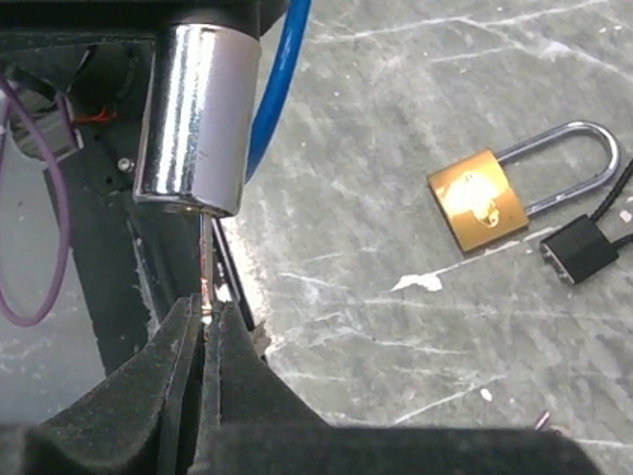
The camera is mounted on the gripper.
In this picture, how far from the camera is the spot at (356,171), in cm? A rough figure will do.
48 cm
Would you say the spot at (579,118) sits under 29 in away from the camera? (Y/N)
Y
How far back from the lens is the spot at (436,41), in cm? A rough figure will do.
48 cm
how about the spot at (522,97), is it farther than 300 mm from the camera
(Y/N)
Y
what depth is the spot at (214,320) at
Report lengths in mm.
124 mm
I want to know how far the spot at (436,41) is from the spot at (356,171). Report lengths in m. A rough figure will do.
0.11 m
